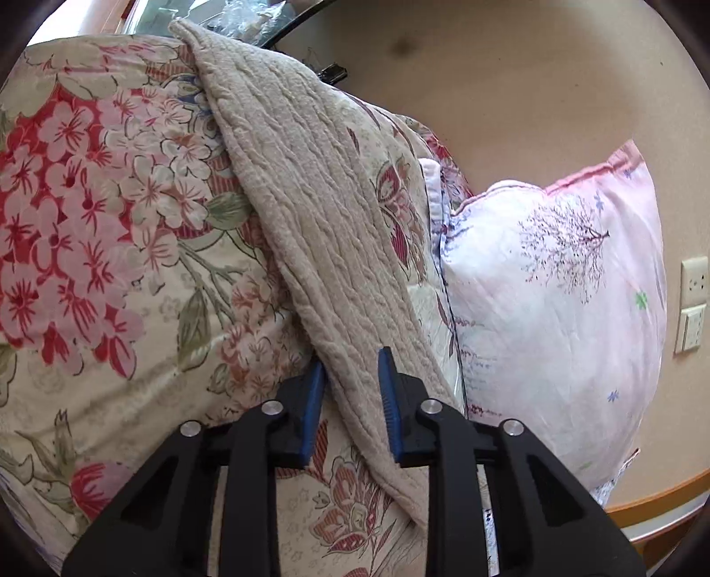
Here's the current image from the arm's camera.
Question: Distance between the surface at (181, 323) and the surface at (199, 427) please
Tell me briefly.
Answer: 1.3 inches

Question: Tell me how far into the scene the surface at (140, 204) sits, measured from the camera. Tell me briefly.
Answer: It's roughly 2.6 inches from the lens.

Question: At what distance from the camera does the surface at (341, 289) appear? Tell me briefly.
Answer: Around 5.2 inches.

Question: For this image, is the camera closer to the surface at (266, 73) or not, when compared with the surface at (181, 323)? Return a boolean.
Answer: False

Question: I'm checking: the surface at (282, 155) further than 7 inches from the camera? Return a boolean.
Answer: False

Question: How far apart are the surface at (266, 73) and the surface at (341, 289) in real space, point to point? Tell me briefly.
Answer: Estimated: 4.9 inches.

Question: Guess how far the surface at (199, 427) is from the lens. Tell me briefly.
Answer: Its depth is about 2.6 inches.

